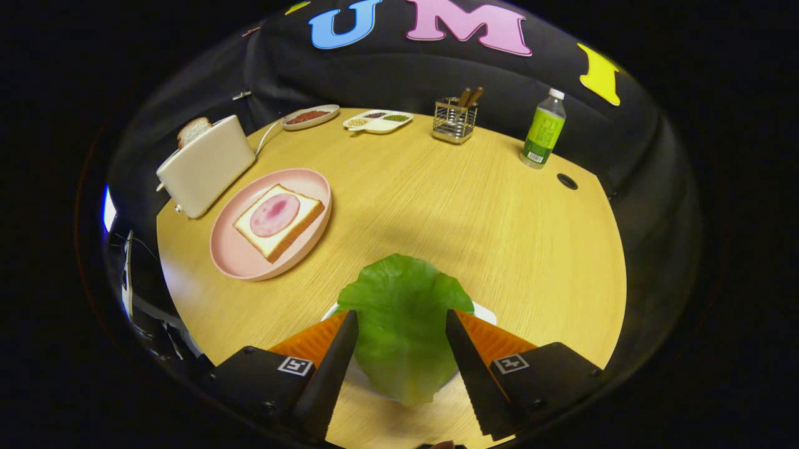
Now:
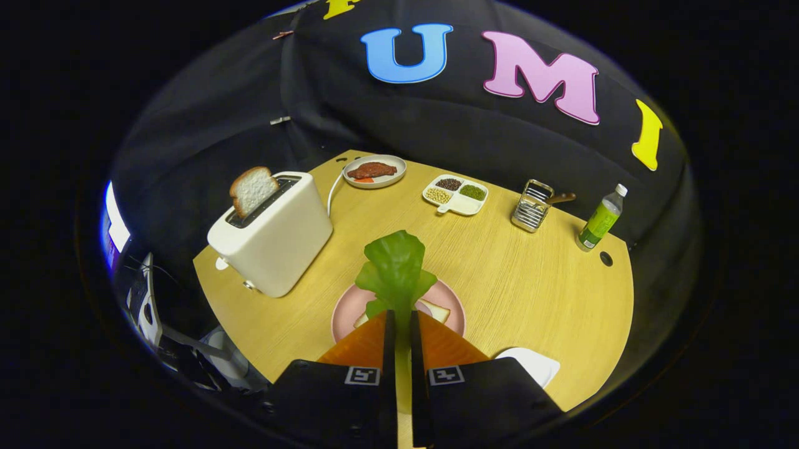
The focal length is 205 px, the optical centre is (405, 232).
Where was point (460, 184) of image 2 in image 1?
[385, 114]
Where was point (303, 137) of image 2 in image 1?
[261, 106]
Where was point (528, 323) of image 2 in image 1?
[437, 225]
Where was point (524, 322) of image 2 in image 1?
[431, 223]
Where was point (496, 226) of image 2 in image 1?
[415, 140]
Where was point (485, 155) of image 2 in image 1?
[417, 92]
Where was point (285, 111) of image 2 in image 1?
[247, 87]
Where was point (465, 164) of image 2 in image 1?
[400, 104]
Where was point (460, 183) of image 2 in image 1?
[386, 114]
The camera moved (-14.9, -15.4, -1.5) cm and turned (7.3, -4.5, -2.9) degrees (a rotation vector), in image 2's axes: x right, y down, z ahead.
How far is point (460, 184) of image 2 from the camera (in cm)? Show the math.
Match in image 1: (385, 114)
Lens distortion: too large to triangulate
Depth by eye ~ 53.0 cm
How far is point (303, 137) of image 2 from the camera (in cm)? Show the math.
Match in image 1: (261, 106)
Lens distortion: too large to triangulate
Depth by eye ~ 79.3 cm
